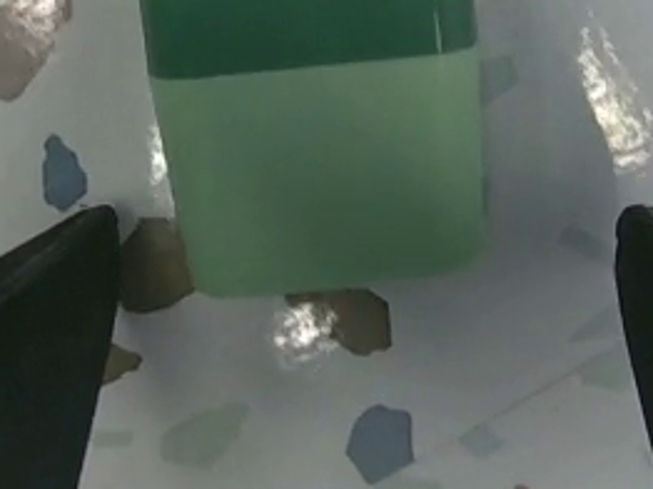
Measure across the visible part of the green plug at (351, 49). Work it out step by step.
Physical span ≈ 4.0 cm
Edge pixels: (148, 68), (475, 38)
Apparent span = √((475 − 148)² + (68 − 38)²) = 328 px
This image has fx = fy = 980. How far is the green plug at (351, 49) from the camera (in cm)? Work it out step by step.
Distance = focal length × physical span ÷ apparent span = 980 × 4.0 ÷ 328 = 12.0 cm
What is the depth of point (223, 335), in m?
0.159
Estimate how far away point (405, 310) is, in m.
0.159
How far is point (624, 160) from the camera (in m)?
0.154
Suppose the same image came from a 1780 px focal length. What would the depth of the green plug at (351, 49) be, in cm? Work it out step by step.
Distance = focal length × physical span ÷ apparent span = 1780 × 4.0 ÷ 328 = 21.7 cm
